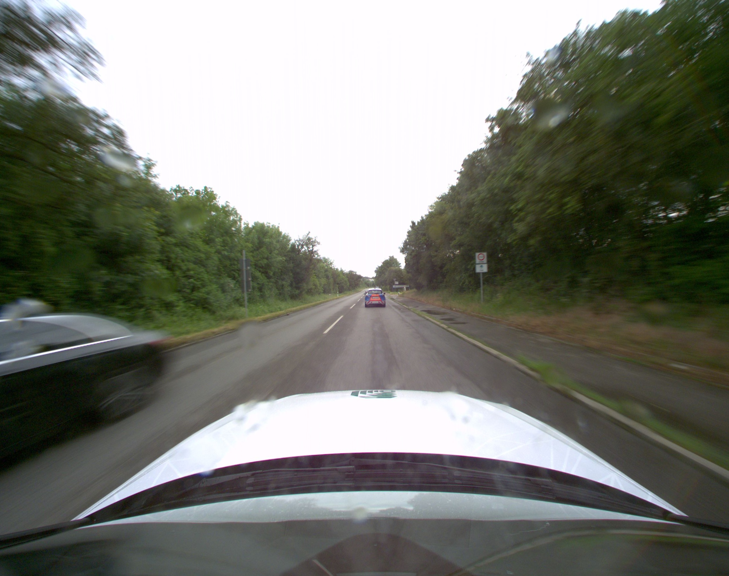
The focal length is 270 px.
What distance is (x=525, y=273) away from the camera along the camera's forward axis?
13.9m

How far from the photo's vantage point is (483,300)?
14.4m

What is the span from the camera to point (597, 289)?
26.5 ft

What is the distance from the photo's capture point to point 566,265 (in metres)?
9.97

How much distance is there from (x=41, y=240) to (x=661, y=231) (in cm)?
1707

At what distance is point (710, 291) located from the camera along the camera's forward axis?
5.39 m

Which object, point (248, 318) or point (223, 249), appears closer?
point (248, 318)

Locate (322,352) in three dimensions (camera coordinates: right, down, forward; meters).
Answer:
(-1.16, 1.60, 6.70)

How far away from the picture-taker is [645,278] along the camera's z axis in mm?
6946

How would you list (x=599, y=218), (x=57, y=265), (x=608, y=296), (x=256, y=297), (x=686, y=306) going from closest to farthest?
(x=686, y=306)
(x=608, y=296)
(x=599, y=218)
(x=57, y=265)
(x=256, y=297)

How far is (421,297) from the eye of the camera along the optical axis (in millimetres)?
28068

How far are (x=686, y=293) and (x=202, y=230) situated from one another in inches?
981

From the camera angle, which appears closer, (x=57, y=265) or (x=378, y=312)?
(x=57, y=265)

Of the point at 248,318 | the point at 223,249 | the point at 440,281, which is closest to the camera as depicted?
the point at 248,318

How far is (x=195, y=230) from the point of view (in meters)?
18.5

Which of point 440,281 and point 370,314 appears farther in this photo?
point 440,281

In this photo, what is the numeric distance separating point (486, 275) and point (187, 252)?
707 inches

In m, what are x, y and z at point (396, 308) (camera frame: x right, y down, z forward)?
(2.04, 1.64, 20.24)

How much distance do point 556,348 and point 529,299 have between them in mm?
5383

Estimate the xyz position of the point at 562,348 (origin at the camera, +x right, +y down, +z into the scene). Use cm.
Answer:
(426, 135, 601)

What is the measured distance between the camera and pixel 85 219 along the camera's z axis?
31.2 feet

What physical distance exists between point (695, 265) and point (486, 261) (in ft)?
30.0

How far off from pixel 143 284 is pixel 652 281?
1759 cm
